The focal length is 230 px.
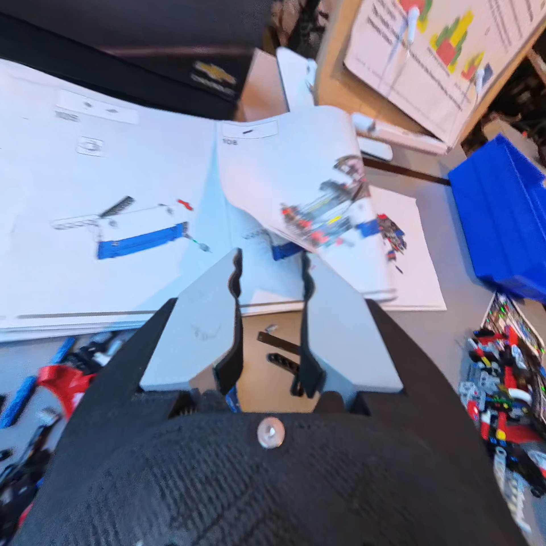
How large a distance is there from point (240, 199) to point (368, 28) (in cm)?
18.7

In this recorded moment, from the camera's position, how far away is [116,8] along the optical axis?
19.2 centimetres

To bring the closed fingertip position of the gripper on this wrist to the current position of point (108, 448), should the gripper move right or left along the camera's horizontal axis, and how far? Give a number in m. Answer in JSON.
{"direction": "left", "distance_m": 0.036}

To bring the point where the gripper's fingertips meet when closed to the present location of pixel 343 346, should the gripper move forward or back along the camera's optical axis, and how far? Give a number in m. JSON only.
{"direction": "back", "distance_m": 0.079}

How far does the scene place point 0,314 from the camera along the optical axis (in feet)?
0.38

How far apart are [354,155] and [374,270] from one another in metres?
0.11

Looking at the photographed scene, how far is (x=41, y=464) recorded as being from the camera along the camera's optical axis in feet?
0.39

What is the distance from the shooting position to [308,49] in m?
1.52

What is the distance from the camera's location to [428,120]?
1.004 feet

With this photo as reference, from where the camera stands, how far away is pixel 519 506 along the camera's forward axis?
0.748ft

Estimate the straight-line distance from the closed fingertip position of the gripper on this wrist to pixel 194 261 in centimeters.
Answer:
6.5

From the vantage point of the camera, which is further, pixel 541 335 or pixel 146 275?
pixel 541 335

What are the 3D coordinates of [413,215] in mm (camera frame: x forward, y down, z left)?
(389, -98, -239)

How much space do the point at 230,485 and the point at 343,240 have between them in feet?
0.57

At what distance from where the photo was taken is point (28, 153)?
6.20 inches

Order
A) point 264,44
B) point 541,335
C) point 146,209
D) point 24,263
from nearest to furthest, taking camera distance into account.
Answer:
point 24,263 → point 146,209 → point 541,335 → point 264,44

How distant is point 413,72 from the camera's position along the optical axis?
0.821ft

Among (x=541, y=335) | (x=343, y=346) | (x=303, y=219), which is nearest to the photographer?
(x=343, y=346)

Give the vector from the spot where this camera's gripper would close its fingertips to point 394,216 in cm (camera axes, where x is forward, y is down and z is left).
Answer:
(20.8, -7.4, -19.2)

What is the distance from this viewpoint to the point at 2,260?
0.421 feet

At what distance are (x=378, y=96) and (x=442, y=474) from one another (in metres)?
0.32

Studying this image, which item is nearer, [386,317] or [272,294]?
[386,317]

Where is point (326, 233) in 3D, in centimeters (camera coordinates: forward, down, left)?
(19.3, -3.3, -4.5)

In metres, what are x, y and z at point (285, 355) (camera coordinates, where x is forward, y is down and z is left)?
(0.205, 0.074, -0.011)

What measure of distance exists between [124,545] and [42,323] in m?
0.13

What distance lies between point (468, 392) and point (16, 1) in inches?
23.18

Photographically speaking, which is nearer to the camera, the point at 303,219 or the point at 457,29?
the point at 303,219
